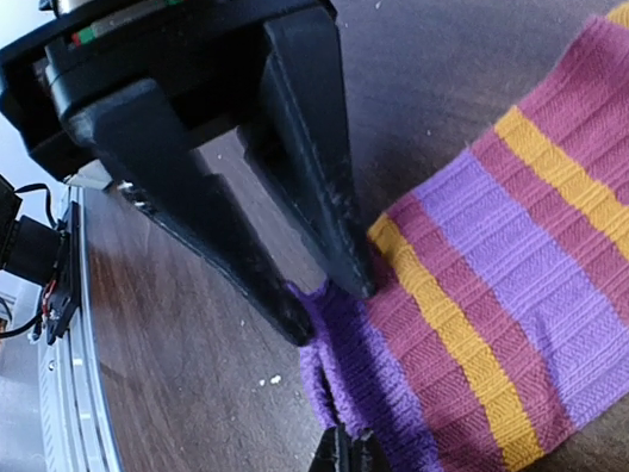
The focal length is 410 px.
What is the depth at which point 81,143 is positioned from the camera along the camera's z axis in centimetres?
8.2

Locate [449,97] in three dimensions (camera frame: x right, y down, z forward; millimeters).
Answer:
(50, -52, 138)

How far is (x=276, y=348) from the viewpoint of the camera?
5.73 inches

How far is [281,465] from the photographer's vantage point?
4.87 inches

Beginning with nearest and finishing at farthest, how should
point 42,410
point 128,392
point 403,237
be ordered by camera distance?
point 403,237 < point 128,392 < point 42,410

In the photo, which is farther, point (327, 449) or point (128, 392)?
point (128, 392)

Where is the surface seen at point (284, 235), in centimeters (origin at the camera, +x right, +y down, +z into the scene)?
(-1.3, 0.0, 16.8)

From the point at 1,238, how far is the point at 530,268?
0.419 m

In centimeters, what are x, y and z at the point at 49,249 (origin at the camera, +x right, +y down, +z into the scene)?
(-27.3, 1.5, 35.5)

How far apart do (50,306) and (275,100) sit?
37.9 centimetres

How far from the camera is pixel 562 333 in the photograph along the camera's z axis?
81 mm

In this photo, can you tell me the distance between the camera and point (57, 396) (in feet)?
0.911

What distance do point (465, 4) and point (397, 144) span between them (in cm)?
7.9

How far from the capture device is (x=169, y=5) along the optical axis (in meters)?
0.083

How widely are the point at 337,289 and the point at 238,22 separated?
0.276 feet

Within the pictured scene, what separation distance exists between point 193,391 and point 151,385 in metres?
0.041

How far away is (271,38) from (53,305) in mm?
377

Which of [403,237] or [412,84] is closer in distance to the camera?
[403,237]

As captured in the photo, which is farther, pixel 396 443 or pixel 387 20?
pixel 387 20

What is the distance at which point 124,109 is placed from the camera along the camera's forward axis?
0.254 ft

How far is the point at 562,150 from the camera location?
96 millimetres

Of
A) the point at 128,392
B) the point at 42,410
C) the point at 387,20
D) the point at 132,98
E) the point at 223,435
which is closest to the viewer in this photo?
the point at 132,98

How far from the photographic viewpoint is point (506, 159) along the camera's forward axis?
0.354 ft
